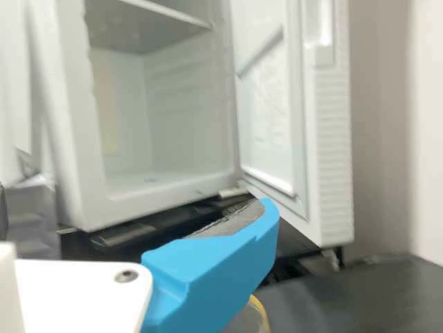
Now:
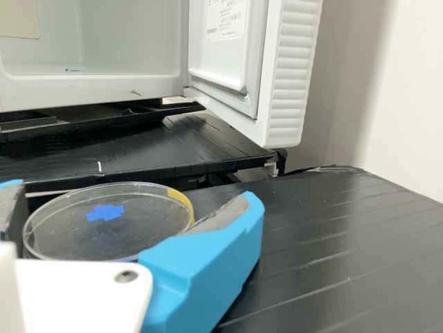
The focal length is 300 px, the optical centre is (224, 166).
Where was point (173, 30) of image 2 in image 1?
[226, 136]
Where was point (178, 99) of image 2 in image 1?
[234, 191]
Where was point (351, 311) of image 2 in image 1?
out of view
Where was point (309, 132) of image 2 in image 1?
[360, 218]
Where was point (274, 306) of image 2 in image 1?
out of view
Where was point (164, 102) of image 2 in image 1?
[222, 195]
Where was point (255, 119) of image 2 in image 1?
[308, 220]
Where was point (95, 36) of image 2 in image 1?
[162, 144]
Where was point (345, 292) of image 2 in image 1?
out of view
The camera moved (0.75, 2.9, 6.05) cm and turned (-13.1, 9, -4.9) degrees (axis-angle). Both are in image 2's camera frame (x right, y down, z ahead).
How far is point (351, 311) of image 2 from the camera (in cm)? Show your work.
Match in image 1: out of view, so can't triangulate
Depth by eye ≈ 13.4 cm
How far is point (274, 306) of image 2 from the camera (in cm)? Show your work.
Match in image 1: out of view, so can't triangulate
Depth by eye ≈ 13.5 cm
